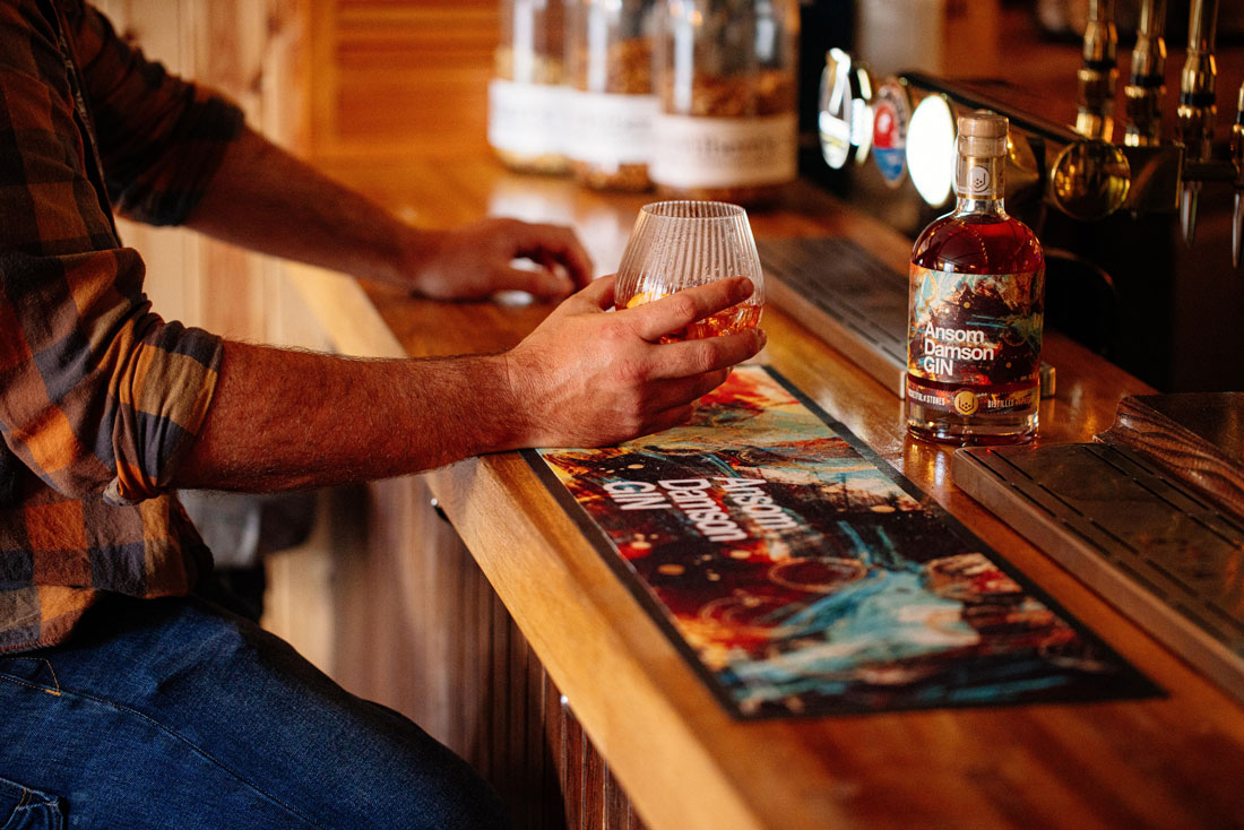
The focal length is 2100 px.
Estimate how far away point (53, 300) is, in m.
1.433
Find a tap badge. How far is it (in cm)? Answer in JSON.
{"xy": [891, 131], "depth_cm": 192.8}
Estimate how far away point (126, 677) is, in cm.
161.7
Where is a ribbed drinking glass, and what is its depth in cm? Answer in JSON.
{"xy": [691, 261], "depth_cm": 154.8}
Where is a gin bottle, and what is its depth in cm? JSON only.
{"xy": [977, 308], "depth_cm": 147.2}
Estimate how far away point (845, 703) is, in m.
1.194
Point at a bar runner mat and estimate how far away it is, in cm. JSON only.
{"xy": [818, 570], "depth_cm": 133.7}
